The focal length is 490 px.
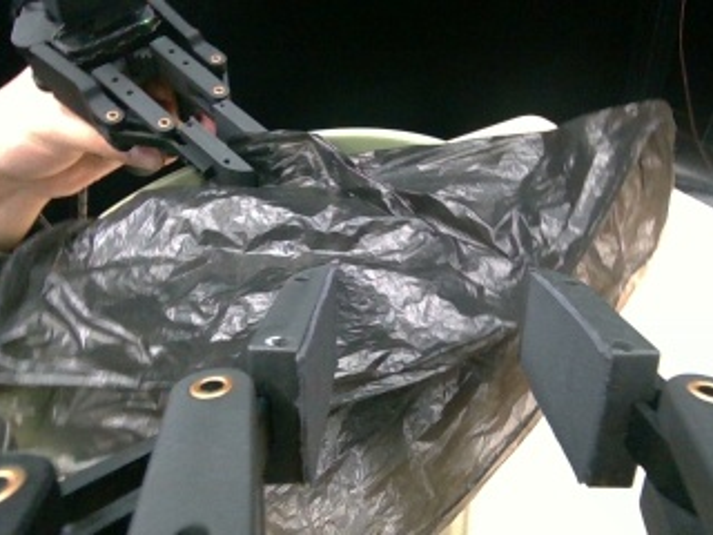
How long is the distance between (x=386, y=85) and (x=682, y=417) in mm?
1234

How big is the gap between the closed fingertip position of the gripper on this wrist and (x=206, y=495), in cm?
6.8

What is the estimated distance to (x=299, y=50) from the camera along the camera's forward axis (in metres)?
1.101

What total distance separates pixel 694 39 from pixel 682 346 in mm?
1324

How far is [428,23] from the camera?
1152mm

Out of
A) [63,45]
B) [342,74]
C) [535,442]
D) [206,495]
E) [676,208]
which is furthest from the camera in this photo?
[342,74]

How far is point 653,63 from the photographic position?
1351 millimetres

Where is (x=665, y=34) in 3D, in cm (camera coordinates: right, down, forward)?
(86.0, -64.9, 129.2)

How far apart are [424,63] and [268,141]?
109.4 cm

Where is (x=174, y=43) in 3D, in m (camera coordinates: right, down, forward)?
(-0.095, -0.118, 0.259)

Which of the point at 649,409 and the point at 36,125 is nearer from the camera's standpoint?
the point at 649,409

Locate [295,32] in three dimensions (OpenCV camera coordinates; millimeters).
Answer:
(-134, -522, 1079)

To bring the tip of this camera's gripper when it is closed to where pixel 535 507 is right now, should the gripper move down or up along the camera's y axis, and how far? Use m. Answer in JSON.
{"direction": "down", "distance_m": 0.140}

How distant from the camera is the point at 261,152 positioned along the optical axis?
0.747 ft

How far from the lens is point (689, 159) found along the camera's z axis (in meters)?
1.441

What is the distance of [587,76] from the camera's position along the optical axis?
1380mm

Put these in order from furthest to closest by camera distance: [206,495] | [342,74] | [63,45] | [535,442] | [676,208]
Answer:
[342,74]
[676,208]
[535,442]
[63,45]
[206,495]

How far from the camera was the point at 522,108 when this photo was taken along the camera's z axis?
4.458 ft

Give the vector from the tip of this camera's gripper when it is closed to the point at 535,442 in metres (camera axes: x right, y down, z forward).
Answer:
(0.107, 0.112, 0.209)

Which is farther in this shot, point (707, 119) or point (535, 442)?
point (707, 119)

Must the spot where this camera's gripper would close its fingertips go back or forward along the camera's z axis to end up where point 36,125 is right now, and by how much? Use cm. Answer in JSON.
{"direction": "forward", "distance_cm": 16.5}

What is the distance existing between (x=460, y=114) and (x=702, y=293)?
1.021 metres

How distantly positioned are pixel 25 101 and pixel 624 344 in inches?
12.63

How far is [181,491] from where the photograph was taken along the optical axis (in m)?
0.054

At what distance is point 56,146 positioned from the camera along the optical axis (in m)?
0.282

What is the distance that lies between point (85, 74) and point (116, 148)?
38 millimetres

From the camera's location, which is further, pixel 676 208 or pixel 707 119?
pixel 707 119
